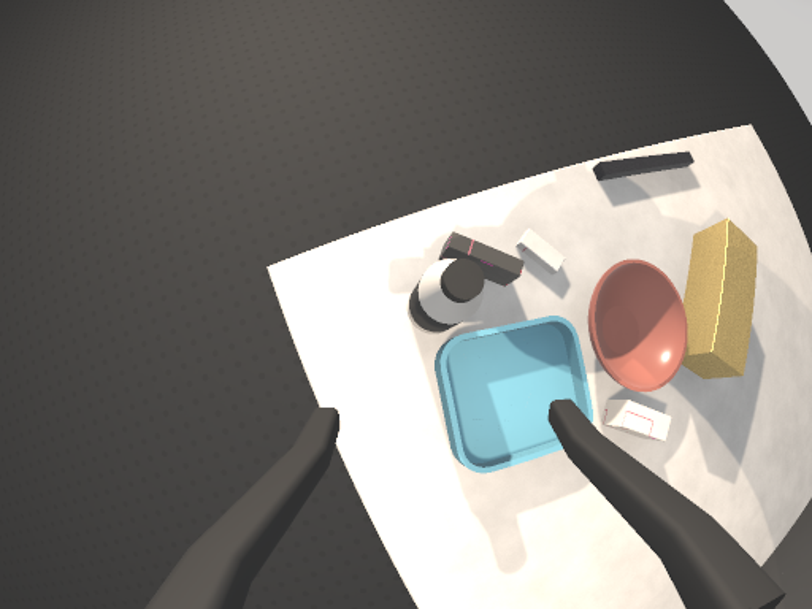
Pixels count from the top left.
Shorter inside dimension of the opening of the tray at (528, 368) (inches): 4.8
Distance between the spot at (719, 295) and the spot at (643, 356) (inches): 4.9
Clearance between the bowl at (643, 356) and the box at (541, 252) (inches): 1.7
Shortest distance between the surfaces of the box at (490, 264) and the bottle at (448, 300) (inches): 0.9
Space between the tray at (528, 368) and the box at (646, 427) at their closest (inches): 1.1
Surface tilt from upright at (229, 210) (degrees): 90
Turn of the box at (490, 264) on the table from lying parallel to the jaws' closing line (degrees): 21
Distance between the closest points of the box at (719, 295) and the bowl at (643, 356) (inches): 0.7
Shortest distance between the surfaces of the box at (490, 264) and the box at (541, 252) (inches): 1.2
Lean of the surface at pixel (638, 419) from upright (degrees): 90
